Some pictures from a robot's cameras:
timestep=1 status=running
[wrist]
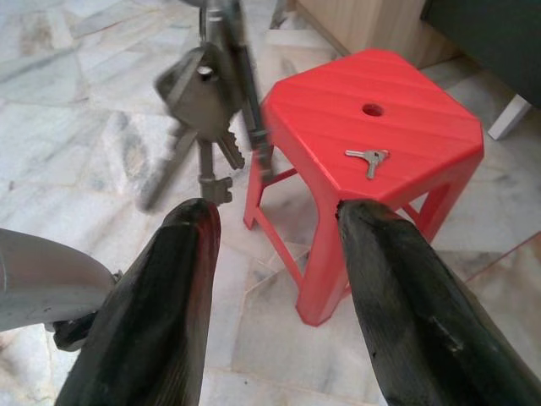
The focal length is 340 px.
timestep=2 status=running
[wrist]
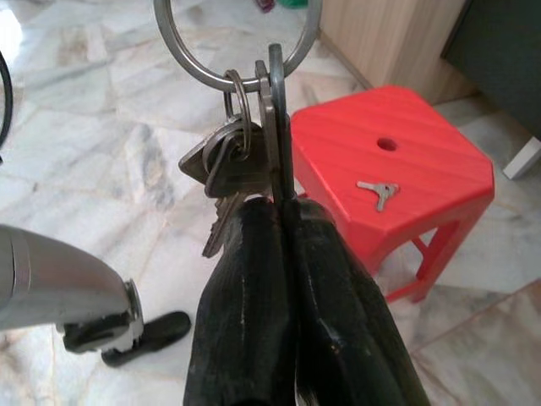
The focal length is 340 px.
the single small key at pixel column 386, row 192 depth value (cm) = 46.2
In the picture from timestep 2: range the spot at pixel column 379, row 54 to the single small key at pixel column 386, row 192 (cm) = 74.4
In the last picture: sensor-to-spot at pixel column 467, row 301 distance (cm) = 80.5
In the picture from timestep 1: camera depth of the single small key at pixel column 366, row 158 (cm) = 45.1
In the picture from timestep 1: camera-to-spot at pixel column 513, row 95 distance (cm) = 111.9
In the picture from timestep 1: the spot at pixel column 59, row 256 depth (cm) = 31.7
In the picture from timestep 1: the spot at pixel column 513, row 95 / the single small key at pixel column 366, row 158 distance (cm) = 99.0
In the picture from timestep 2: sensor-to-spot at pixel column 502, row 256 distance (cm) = 86.0
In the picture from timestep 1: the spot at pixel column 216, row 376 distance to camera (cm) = 70.1
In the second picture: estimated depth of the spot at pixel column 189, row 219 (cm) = 92.9
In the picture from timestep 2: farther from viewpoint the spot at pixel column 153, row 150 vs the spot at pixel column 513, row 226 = spot at pixel column 153, row 150
